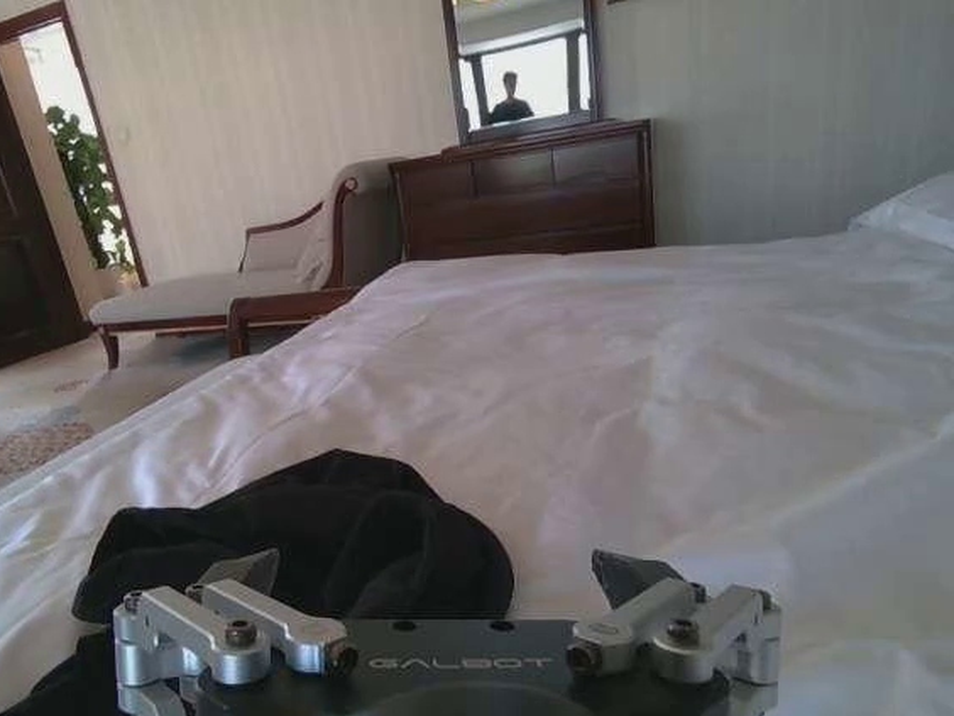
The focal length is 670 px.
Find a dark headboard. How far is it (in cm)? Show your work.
Location: (569, 190)
Edges: (400, 200), (652, 183)
Apparent span = sqrt((652 - 400)^2 + (200 - 183)^2) = 253 px
Actual span ≈ 110.8 cm
Depth = focal length * actual span / apparent span = 670 * 110.8 / 253 = 293.4 cm
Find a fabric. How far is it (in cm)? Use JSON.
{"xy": [729, 413], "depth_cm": 60.5}
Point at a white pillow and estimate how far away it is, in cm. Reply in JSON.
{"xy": [922, 212], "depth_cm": 115.6}
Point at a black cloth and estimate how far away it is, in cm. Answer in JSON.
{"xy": [369, 540], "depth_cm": 37.5}
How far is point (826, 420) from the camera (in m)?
0.569
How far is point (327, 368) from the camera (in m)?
0.964
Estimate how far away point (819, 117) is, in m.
2.782
